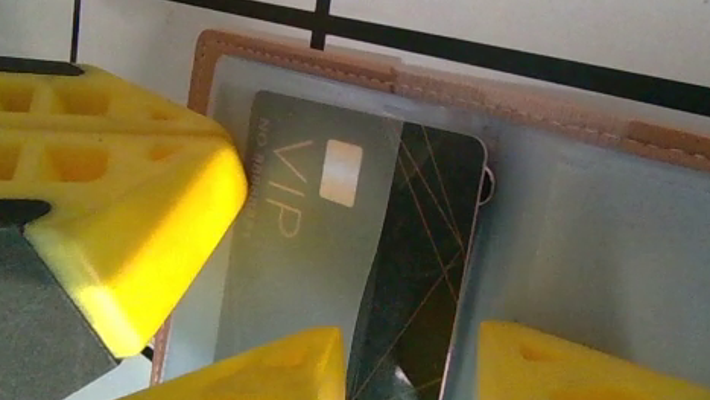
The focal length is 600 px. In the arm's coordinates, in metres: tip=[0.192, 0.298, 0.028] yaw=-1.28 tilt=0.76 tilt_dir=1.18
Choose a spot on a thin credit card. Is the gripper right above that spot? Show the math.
Thin credit card: pixel (353, 230)
Spot straight below the gripper: (439, 339)
Error right in the image: about -0.018 m
Error up in the image: about 0.017 m
Image right, in the arm's axes = (cos(yaw), sin(yaw)) = (cos(-1.28), sin(-1.28)) = (0.287, -0.958)
Image up, in the arm's axes = (-sin(yaw), cos(yaw)) = (0.958, 0.287)
Move = error right * image right + error up * image up = -0.018 * (0.287, -0.958) + 0.017 * (0.958, 0.287) = (0.011, 0.022) m
New position = tip + move = (0.192, 0.298) + (0.011, 0.022) = (0.203, 0.320) m
Distance to move = sqrt(0.011^2 + 0.022^2) = 0.025 m
Lined up (within 0.02 m)? 0.025 >= 0.02, so no
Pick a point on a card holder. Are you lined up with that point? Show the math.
Card holder: pixel (704, 257)
Spot straight below the gripper: (439, 339)
Error right in the image: about 0.040 m
Error up in the image: about 0.017 m
Image right, in the arm's axes = (cos(yaw), sin(yaw)) = (cos(-1.28), sin(-1.28)) = (0.287, -0.958)
Image up, in the arm's axes = (-sin(yaw), cos(yaw)) = (0.958, 0.287)
Move = error right * image right + error up * image up = 0.040 * (0.287, -0.958) + 0.017 * (0.958, 0.287) = (0.028, -0.033) m
New position = tip + move = (0.192, 0.298) + (0.028, -0.033) = (0.220, 0.265) m
Distance to move = sqrt(0.028^2 + (-0.033)^2) = 0.043 m
Lined up (within 0.02 m)? 0.043 >= 0.02, so no
